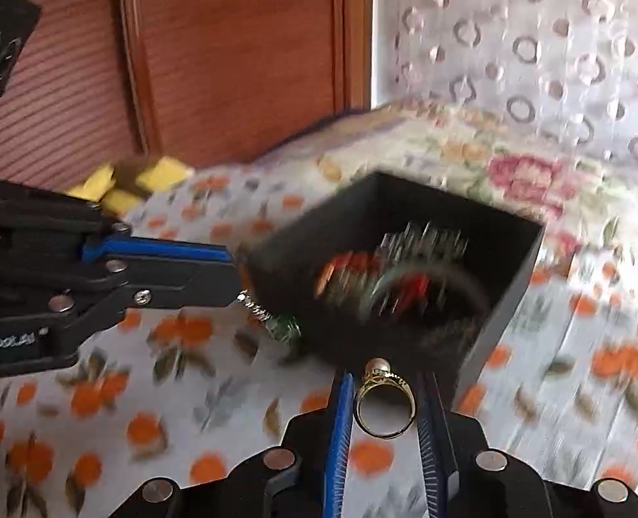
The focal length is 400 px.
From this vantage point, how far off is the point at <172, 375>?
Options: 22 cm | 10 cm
22 cm
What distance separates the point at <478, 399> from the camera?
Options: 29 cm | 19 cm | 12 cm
19 cm
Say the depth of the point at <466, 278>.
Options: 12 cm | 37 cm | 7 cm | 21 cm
21 cm
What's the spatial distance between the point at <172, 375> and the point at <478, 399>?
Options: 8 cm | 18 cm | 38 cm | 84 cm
18 cm
